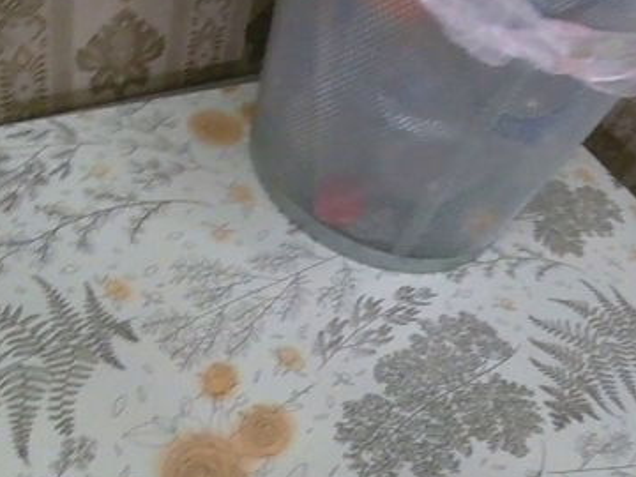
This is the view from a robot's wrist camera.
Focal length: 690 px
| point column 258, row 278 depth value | 44.3 cm |
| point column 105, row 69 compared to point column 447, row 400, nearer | point column 447, row 400 |
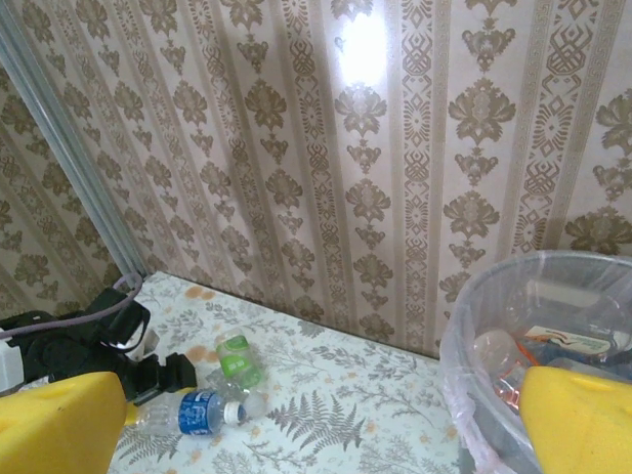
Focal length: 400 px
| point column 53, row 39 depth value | 67.2 cm |
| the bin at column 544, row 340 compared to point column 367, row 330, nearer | the bin at column 544, row 340 |
